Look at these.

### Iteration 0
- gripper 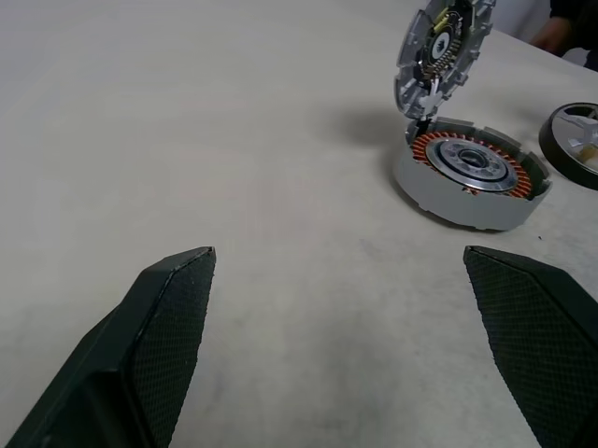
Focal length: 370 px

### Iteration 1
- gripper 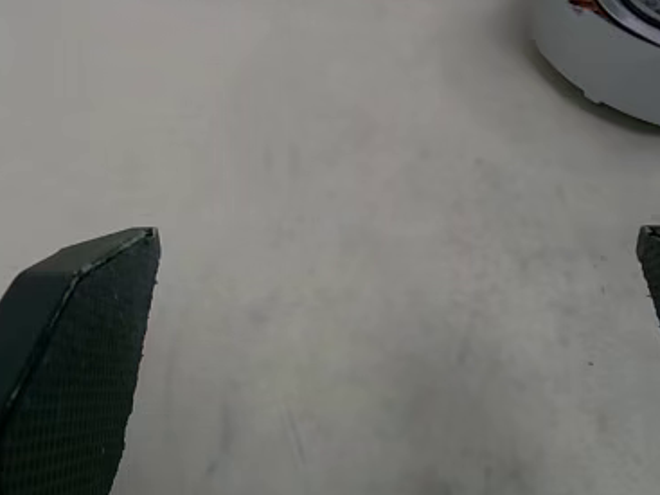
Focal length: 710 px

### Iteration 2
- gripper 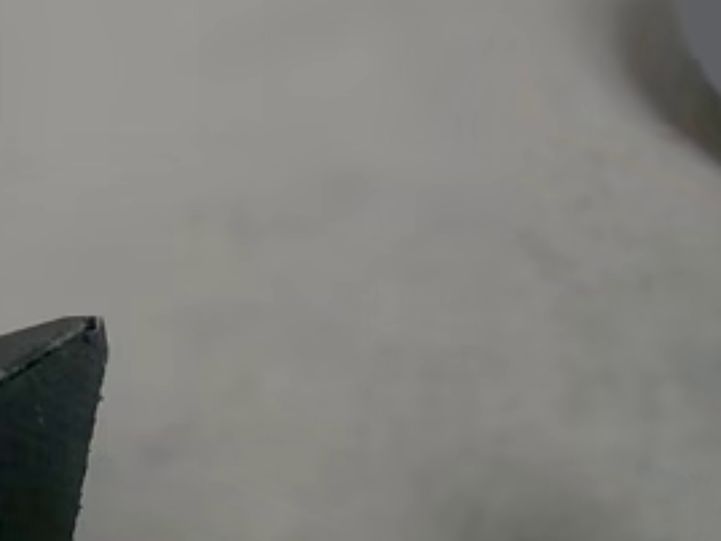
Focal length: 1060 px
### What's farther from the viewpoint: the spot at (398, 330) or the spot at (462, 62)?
The spot at (462, 62).

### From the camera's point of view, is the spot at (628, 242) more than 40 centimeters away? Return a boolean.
False

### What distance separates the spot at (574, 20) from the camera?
About 24.4 centimeters.

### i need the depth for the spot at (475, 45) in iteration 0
About 19.5 centimeters.

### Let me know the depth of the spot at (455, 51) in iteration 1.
About 19.2 centimeters.

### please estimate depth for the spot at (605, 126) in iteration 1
About 17.9 centimeters.

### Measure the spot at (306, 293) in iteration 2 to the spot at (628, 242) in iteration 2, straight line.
About 6.5 centimeters.

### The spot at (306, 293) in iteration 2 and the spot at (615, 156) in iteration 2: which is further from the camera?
The spot at (615, 156) in iteration 2.

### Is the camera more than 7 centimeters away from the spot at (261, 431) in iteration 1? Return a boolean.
True

